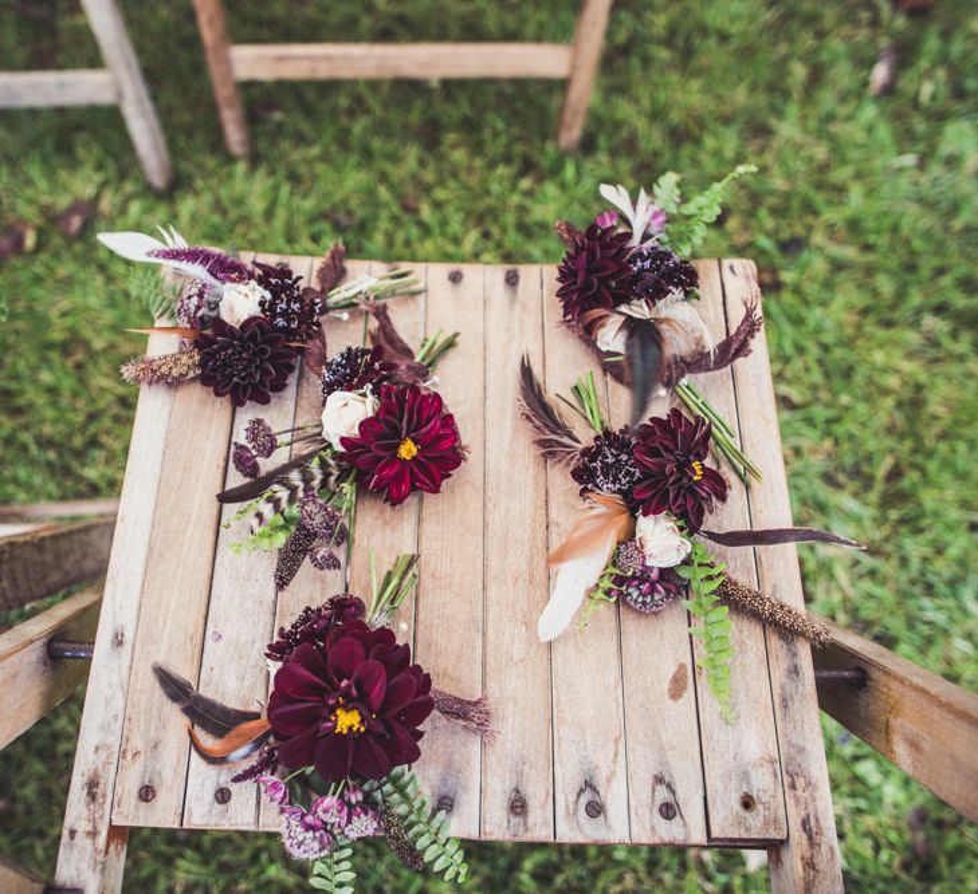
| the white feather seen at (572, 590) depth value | 60.6 cm |
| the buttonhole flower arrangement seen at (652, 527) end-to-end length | 19.7 cm |
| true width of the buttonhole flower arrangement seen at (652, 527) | 11.7 cm |
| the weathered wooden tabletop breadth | 35.5 cm |
